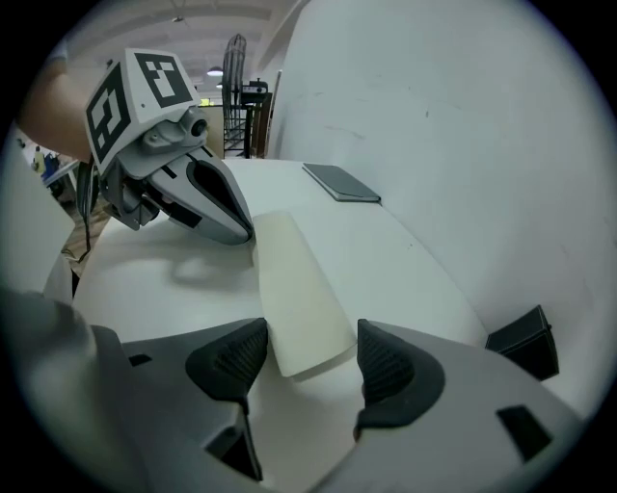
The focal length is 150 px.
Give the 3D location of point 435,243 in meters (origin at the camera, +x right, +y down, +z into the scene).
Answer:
(0.269, -0.010, 0.258)

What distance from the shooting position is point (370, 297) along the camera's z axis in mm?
172

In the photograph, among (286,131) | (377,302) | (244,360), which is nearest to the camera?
(244,360)

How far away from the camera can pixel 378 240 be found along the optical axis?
0.255m

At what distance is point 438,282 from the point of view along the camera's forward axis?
0.708 feet

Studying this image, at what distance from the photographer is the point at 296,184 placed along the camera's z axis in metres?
0.338

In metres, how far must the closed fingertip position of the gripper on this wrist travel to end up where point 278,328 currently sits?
0.027

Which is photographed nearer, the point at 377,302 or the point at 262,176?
the point at 377,302

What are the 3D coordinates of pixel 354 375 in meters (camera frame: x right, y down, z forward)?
(0.042, 0.120, 0.108)

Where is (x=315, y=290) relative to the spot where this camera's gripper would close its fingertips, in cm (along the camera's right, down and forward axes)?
(1.2, -1.4, 2.2)

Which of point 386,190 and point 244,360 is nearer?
point 244,360

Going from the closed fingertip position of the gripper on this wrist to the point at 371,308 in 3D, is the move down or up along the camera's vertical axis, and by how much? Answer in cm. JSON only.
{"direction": "down", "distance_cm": 2.1}

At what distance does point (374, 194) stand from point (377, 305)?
31.4 centimetres

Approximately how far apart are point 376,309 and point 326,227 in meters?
0.148

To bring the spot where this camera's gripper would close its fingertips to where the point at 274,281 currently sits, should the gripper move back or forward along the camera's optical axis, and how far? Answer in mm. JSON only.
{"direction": "forward", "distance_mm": 21}

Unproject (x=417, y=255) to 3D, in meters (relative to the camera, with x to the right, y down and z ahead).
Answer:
(0.216, 0.016, 0.254)

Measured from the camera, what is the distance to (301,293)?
123mm

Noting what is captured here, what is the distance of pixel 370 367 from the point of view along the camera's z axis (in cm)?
7.0

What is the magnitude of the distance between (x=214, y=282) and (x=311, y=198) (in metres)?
0.242

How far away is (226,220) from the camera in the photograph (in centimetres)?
12.1

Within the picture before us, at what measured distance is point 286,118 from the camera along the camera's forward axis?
85.6 cm

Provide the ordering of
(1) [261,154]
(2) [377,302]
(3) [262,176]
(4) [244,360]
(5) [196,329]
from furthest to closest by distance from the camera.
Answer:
1. (1) [261,154]
2. (3) [262,176]
3. (2) [377,302]
4. (5) [196,329]
5. (4) [244,360]

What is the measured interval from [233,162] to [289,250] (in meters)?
0.403

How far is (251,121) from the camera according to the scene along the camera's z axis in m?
0.869

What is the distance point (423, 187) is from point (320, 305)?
0.334 m

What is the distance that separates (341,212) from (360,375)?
267 millimetres
